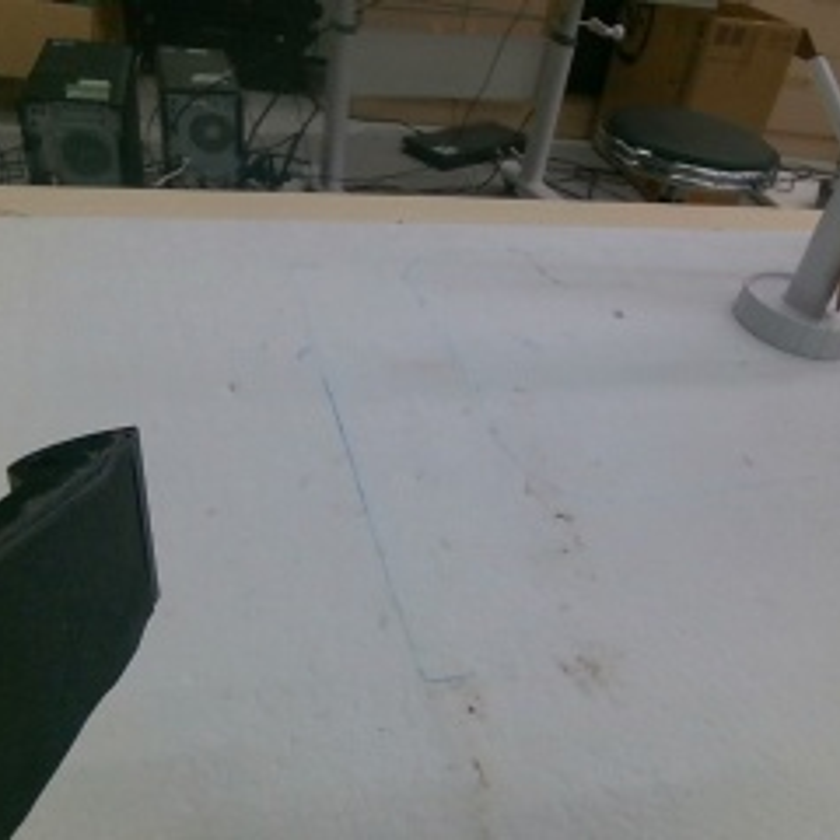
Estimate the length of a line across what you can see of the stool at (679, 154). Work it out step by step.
Actual size ≈ 29.7 cm
Endpoints: (601, 134), (774, 178)
Apparent size = sqrt((774 - 601)^2 + (178 - 134)^2) = 179 px
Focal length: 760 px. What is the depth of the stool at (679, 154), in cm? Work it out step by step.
Distance from the camera = focal length * actual size / apparent size = 760 * 29.7 / 179 = 126.1 cm
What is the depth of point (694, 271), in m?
0.40
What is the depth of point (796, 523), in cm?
25.6
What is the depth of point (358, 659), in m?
0.19
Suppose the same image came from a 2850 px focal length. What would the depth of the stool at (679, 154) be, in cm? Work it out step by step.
Distance from the camera = focal length * actual size / apparent size = 2850 * 29.7 / 179 = 472.9 cm
